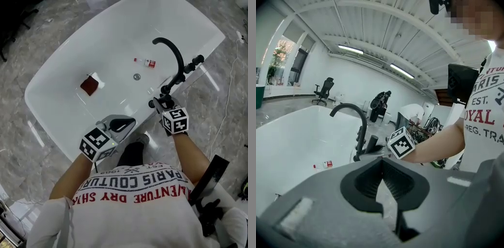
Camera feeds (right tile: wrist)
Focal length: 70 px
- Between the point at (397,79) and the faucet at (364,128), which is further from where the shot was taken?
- The point at (397,79)
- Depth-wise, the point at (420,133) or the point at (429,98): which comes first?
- The point at (420,133)
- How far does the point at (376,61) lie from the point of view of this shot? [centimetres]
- 278 cm
